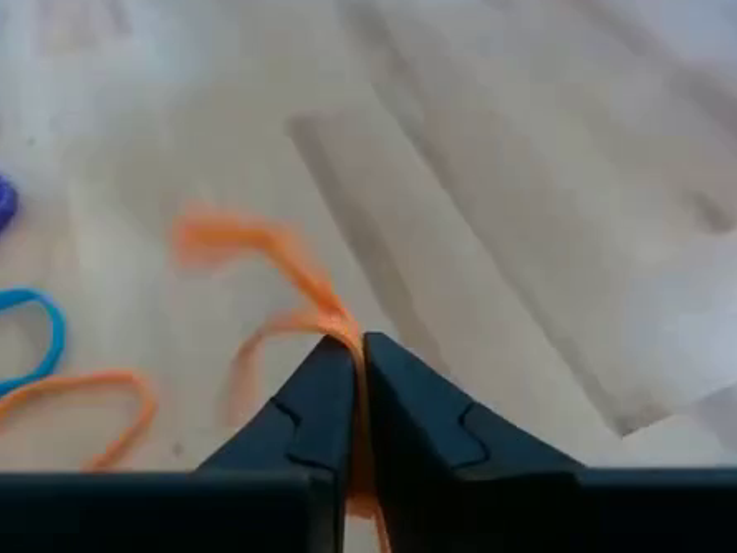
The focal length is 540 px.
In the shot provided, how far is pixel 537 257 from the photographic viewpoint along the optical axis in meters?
0.20

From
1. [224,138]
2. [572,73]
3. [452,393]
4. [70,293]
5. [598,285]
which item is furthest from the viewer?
[572,73]

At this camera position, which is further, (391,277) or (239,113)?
(239,113)

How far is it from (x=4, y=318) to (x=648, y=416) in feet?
0.67

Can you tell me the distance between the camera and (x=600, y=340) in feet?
0.60

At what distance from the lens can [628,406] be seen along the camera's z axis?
17.1cm

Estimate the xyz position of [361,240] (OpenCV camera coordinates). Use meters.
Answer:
(-0.003, -0.013, 0.194)

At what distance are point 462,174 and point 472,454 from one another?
16.5cm

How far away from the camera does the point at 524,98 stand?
0.24 metres

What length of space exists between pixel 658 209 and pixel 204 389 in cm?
17.8

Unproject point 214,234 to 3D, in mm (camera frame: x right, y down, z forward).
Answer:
(-56, -15, 190)

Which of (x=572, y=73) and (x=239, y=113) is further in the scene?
(x=572, y=73)

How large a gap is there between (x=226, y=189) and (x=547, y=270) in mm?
120

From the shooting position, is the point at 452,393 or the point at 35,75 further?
the point at 35,75

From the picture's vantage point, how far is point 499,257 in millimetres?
196

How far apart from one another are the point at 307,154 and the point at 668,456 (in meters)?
0.16

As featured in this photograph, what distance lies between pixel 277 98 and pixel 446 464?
200 mm

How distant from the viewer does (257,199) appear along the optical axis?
200 millimetres

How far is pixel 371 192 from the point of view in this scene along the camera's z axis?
0.21 meters

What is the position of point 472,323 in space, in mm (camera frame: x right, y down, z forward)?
(33, 15, 181)

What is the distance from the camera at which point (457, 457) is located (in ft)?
0.21

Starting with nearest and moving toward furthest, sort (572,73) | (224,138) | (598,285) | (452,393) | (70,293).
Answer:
(452,393) → (70,293) → (598,285) → (224,138) → (572,73)

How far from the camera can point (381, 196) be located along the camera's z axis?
0.21 m
